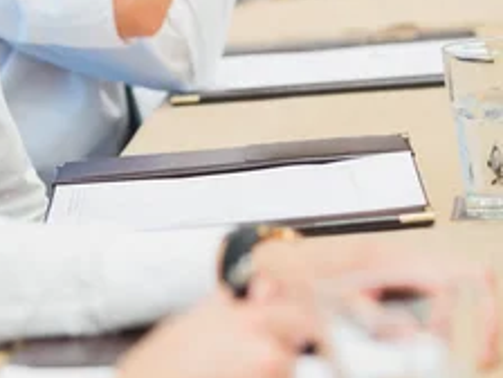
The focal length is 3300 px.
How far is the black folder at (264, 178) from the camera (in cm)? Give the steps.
Opposite edges: (51, 202), (421, 181)
Actual span ~ 26.8 cm
Apparent span = sqrt((421 - 51)**2 + (202 - 181)**2) = 371 px
Depth = focal length * actual span / apparent span = 3300 * 26.8 / 371 = 238.4 cm
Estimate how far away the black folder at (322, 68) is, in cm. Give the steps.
Opposite edges: (169, 97), (444, 76)
Actual span ~ 23.0 cm
Apparent span = sqrt((444 - 169)**2 + (97 - 76)**2) = 276 px
Depth = focal length * actual span / apparent span = 3300 * 23.0 / 276 = 275.0 cm
